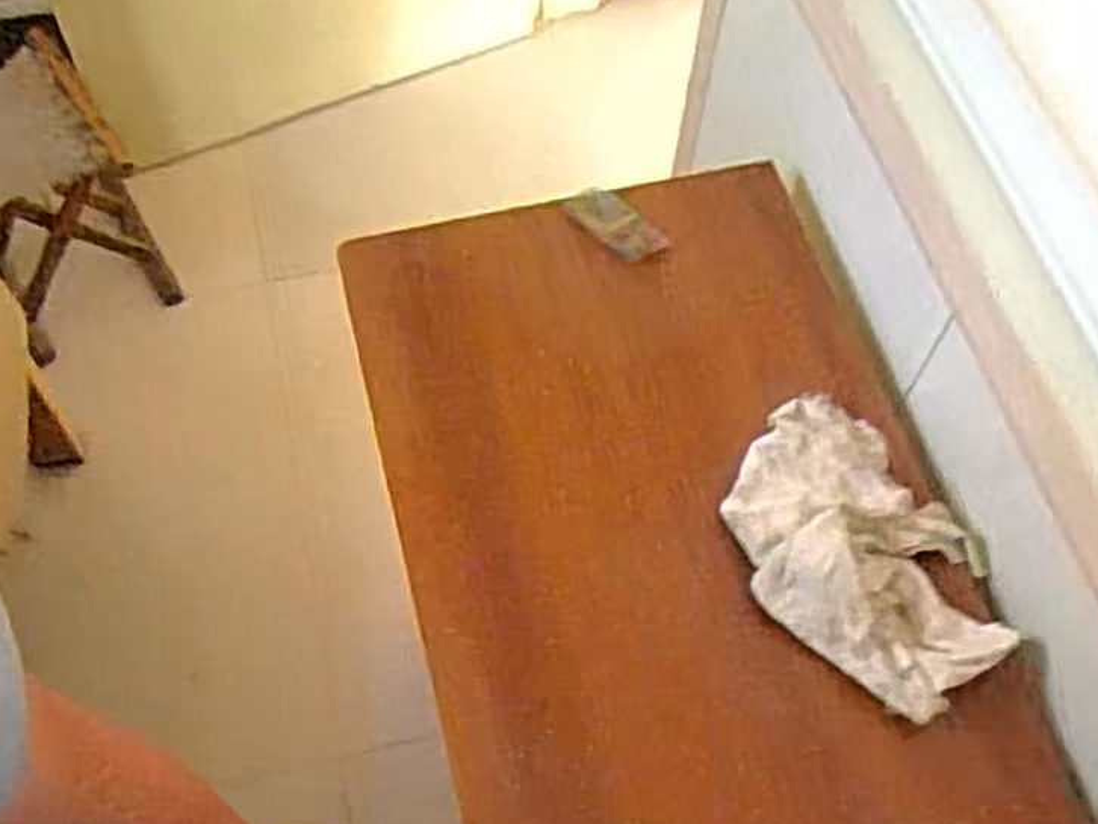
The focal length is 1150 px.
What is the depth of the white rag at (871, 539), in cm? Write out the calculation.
Edge pixels: (767, 418), (989, 671)
True size ≈ 24.3 cm
Apparent size = √((989 - 767)² + (671 - 418)²) = 337 px
Depth = focal length × true size / apparent size = 1150 × 24.3 / 337 = 82.9 cm
